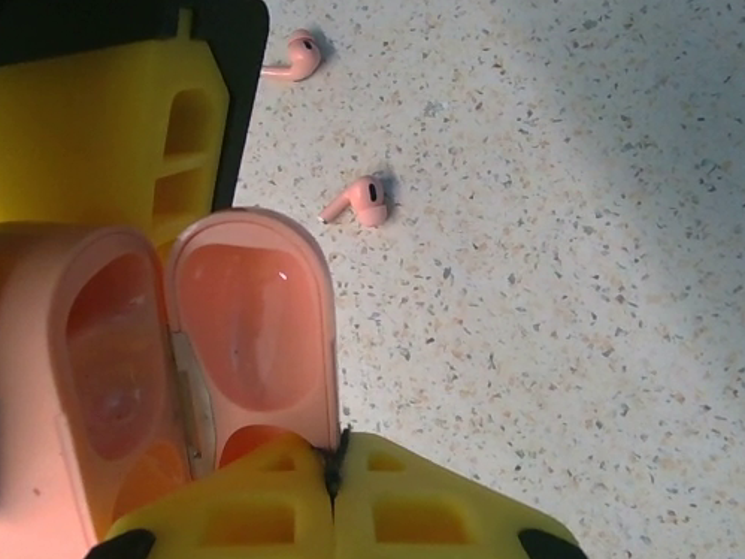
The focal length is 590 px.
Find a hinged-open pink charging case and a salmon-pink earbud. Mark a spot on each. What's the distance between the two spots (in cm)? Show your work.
Hinged-open pink charging case: pixel (130, 392), depth: about 7.9 cm
Salmon-pink earbud: pixel (302, 48), depth: about 27.0 cm
Offset in the image plane: about 11.3 cm
Depth offset = 27.0 - 7.9 = 19.1 cm
Straight-line distance = sqrt(offset in the image plane^2 + depth offset^2) = sqrt(11.3^2 + 19.1^2) = 22.2 cm
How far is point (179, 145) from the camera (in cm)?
10.1
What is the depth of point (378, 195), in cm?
25.2
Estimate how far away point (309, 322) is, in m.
0.077
